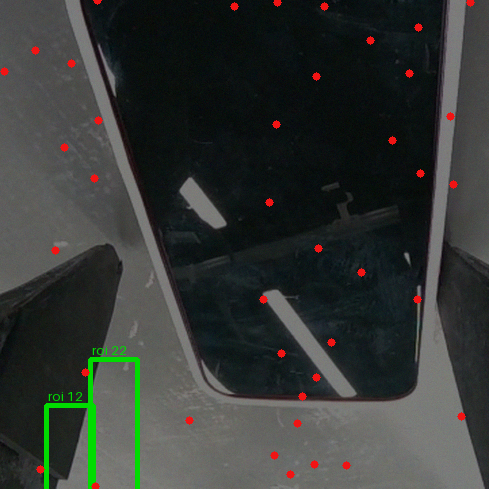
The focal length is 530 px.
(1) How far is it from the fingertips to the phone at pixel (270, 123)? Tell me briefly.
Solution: Close to 4.7 cm.
